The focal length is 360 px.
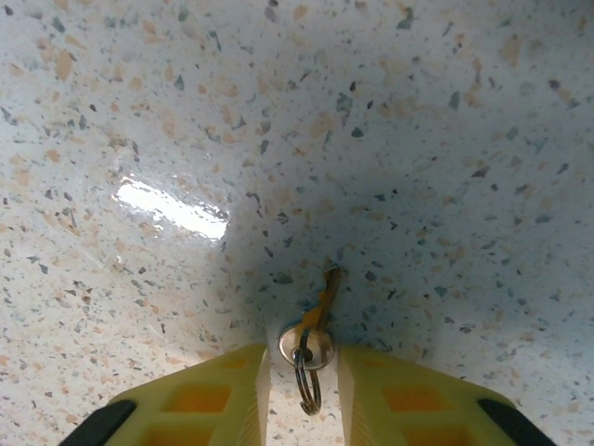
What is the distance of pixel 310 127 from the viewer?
73mm

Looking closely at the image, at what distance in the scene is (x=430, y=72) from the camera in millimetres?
67

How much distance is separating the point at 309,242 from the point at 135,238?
4.1cm

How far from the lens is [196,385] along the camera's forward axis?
71mm

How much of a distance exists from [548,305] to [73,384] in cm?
13.0

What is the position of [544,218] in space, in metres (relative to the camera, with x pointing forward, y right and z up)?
(0.075, 0.051, 0.002)

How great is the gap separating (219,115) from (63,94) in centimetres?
3.4

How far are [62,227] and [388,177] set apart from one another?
3.05 inches

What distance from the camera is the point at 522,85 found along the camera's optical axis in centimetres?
6.6

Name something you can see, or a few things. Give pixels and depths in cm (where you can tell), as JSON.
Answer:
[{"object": "thin wire split ring", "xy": [305, 390]}, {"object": "pale speckled tabletop", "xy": [187, 111], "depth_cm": 7.4}, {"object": "small metal key", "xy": [313, 325], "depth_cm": 8.9}]

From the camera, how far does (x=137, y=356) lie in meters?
0.100

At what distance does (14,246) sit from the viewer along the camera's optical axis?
3.58 inches

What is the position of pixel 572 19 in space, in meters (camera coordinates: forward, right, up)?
(0.062, 0.047, 0.035)

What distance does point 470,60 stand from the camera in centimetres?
6.5

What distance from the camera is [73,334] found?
100 millimetres
